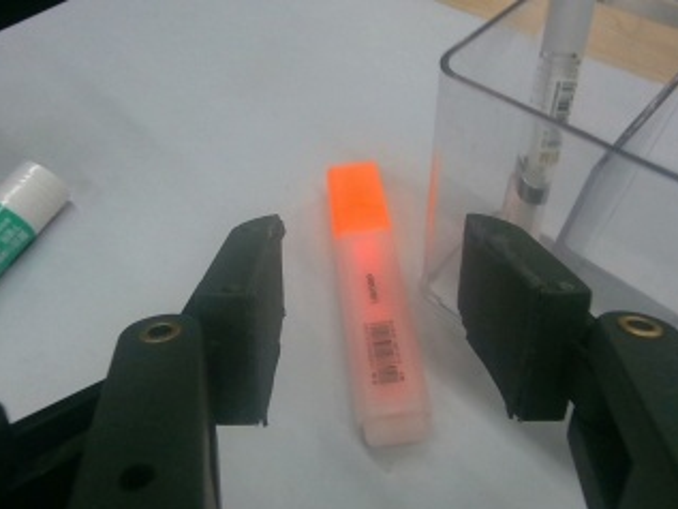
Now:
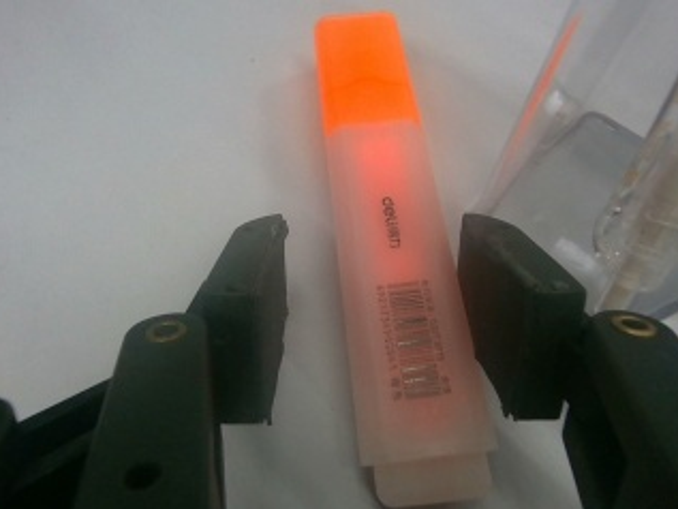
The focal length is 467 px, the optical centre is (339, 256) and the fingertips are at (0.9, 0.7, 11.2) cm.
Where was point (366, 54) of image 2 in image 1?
[359, 188]
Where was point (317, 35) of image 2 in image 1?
[328, 176]
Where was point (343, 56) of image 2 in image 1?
[344, 189]
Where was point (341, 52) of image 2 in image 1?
[343, 187]
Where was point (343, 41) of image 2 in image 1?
[344, 180]
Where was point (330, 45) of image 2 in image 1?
[336, 183]
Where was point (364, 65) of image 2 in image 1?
[357, 195]
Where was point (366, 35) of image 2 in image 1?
[359, 177]
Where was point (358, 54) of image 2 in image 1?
[354, 188]
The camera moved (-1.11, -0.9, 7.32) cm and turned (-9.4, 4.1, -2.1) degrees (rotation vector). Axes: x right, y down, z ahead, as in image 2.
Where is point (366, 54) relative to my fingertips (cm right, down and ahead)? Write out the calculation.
Match in image 1: (359, 188)
Lens distortion: small
Without the rotation = (359, 188) rotated by (9.4, -4.1, 2.1) degrees = (330, 107)
Parallax in y = 107 - 54 = 53 px
Pixels from centre = 107 - 256 = -149 px
Depth = (focal length · move down - pixels from centre · move ahead) / parallax = (467 · (-0.9) - (-149) · 7.32) / 53 = (-420.3 - (-1090.68)) / 53 = 670.38 / 53 = 12.6 cm
Right of the camera = (x - centre x) · depth / focal length = (366 - 339) · 12.6 / 467 = 0.7 cm
Down from the camera = (y - centre y) · depth / focal length = (54 - 256) · 12.6 / 467 = -5.5 cm
Offset = (right, down, depth) - fingertips = (0.7, -5.5, 12.6) - (0.9, 0.7, 11.2) = (-0.2, -6.2, 1.4) cm
Between the fingers? no
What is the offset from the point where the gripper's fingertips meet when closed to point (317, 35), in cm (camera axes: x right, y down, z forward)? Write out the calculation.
Match in image 1: (328, 176)
Lens distortion: small
Without the rotation = (328, 176) rotated by (9.4, -4.1, 2.1) degrees = (298, 93)
Parallax in y = 93 - 35 = 58 px
Pixels from centre = 93 - 256 = -163 px
Depth = (focal length · move down - pixels from centre · move ahead) / parallax = (467 · (-0.9) - (-163) · 7.32) / 58 = (-420.3 - (-1193.16)) / 58 = 772.86 / 58 = 13.3 cm
Right of the camera = (x - centre x) · depth / focal length = (317 - 339) · 13.3 / 467 = -0.6 cm
Down from the camera = (y - centre y) · depth / focal length = (35 - 256) · 13.3 / 467 = -6.3 cm
Offset = (right, down, depth) - fingertips = (-0.6, -6.3, 13.3) - (0.9, 0.7, 11.2) = (-1.5, -7.0, 2.1) cm
Between the fingers? no
